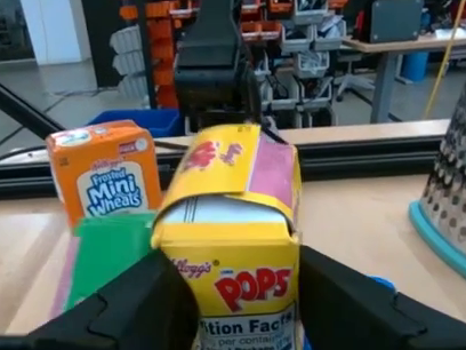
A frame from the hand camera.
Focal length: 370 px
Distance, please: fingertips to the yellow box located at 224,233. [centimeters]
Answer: 2.2 centimeters
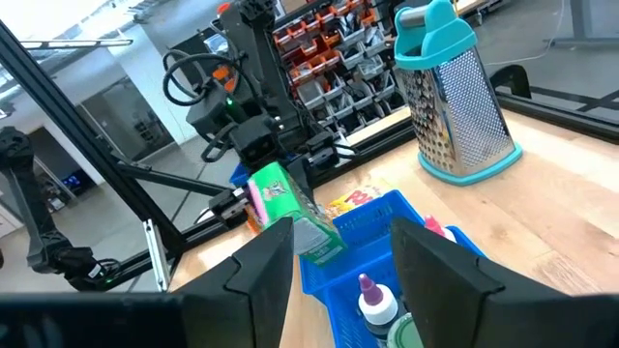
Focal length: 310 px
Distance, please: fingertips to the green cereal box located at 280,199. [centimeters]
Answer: 18.7 centimeters
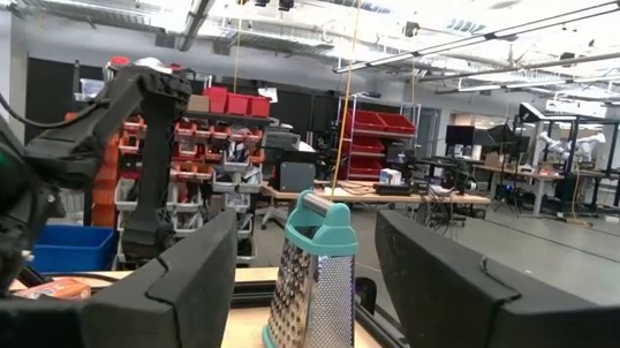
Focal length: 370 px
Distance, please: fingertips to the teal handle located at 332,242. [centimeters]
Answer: 41.1 centimeters
